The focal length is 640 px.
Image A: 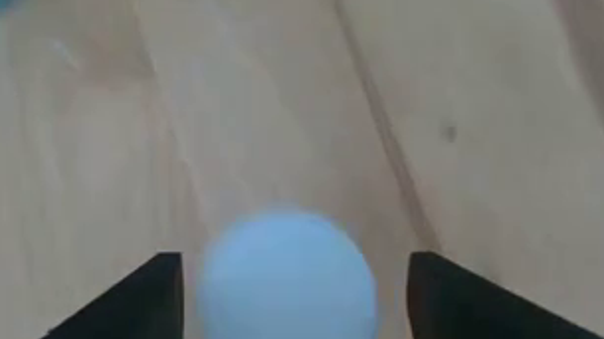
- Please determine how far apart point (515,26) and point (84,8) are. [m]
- As the crow flies, point (515,26) to point (84,8) is 0.106 meters.
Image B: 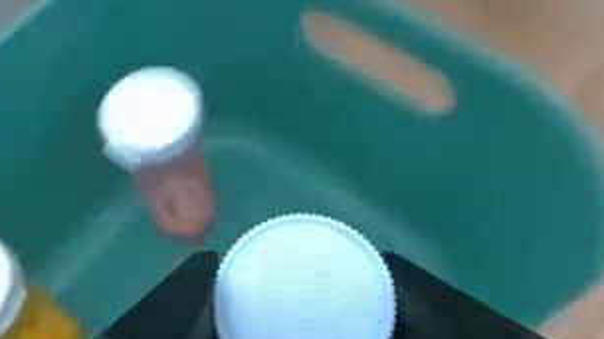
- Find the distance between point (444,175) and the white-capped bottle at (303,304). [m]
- Between point (444,175) and the white-capped bottle at (303,304), the distance is 0.104 meters.
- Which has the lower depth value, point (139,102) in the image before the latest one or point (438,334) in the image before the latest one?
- Of point (139,102) in the image before the latest one and point (438,334) in the image before the latest one, nearest the camera position is point (438,334) in the image before the latest one.
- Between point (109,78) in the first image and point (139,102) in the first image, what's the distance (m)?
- The segment joining point (109,78) in the first image and point (139,102) in the first image has a length of 0.010 meters.
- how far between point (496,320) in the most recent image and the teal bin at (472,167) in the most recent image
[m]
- Measured point to point, point (496,320) in the most recent image and the teal bin at (472,167) in the most recent image are 0.095 meters apart.
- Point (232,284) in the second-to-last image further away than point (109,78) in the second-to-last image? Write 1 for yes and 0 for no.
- 0
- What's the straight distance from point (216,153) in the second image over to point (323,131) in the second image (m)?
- The actual distance between point (216,153) in the second image and point (323,131) in the second image is close to 0.042 meters.
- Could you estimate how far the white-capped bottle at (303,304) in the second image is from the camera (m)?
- The depth at the white-capped bottle at (303,304) in the second image is 0.088 meters.
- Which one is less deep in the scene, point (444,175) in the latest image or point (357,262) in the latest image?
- Of point (444,175) in the latest image and point (357,262) in the latest image, the lower depth value goes to point (357,262) in the latest image.
